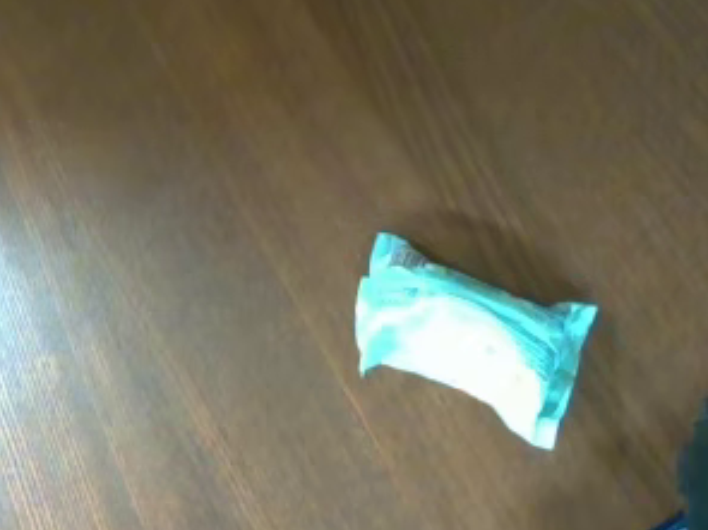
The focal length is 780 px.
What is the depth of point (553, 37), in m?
0.479
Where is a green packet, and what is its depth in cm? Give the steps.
Location: (445, 327)
Endpoints: (356, 302), (573, 378)
Apparent size = √((573 − 356)² + (378 − 302)²) = 230 px
Physical size ≈ 11.4 cm
Depth = focal length × physical size / apparent size = 780 × 11.4 / 230 = 38.7 cm
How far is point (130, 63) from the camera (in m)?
0.506
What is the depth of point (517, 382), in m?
0.374
